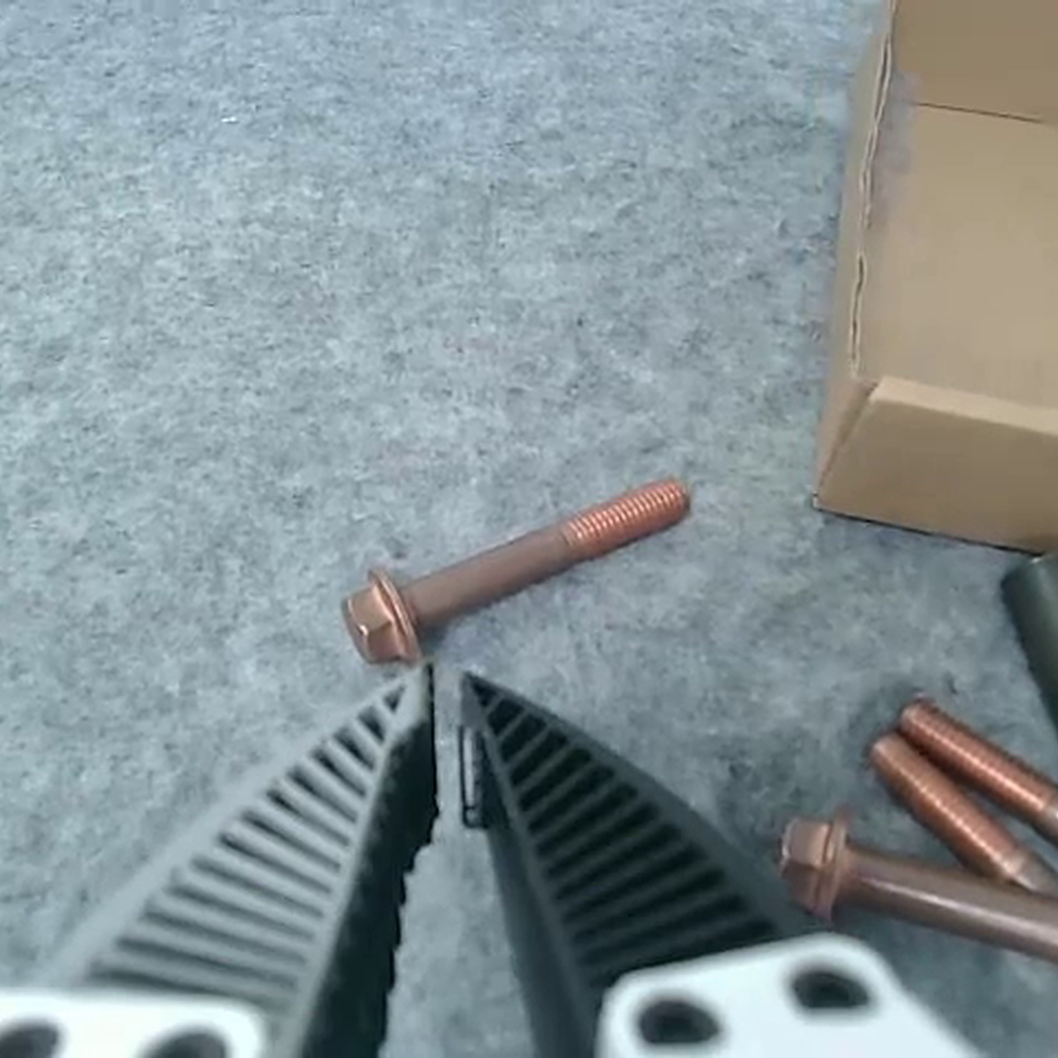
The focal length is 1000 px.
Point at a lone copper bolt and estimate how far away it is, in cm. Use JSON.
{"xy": [508, 569], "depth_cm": 18.6}
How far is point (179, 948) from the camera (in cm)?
7.8
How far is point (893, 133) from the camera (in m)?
0.26
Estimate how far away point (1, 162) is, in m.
0.25
